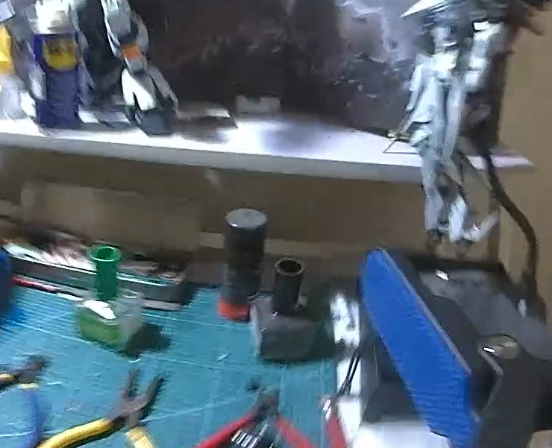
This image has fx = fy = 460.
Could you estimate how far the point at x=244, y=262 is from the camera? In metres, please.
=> About 0.374 metres.
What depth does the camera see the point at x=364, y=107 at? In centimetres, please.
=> About 41.8 centimetres.
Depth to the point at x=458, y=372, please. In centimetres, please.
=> About 7.8 centimetres.
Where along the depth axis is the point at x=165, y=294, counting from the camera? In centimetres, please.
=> About 39.2 centimetres.
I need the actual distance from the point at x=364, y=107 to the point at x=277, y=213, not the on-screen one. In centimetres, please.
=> About 13.9 centimetres.
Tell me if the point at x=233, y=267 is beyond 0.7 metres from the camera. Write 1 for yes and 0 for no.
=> 0
